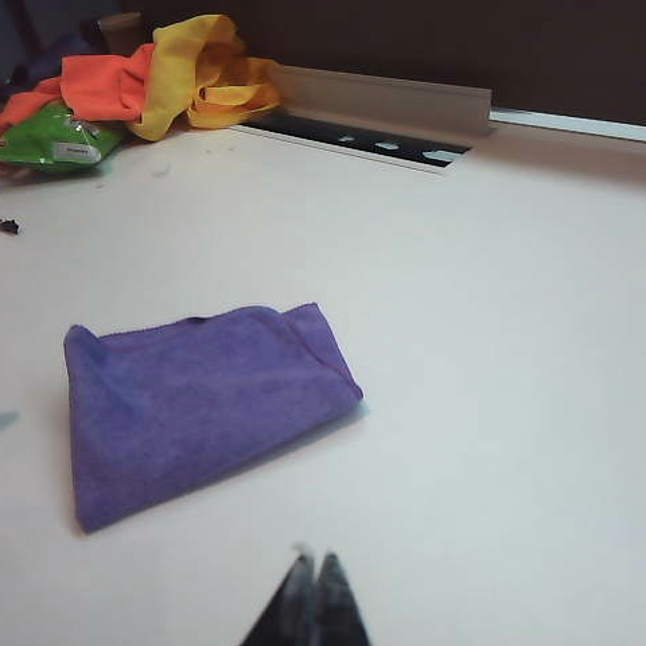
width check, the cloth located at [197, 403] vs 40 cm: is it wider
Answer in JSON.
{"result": false}
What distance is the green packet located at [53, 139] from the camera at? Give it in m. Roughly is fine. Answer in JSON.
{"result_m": 0.76}
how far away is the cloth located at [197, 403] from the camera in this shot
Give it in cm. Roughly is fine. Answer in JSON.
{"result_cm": 39}
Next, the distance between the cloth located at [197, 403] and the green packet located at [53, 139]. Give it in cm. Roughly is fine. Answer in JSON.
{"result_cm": 54}
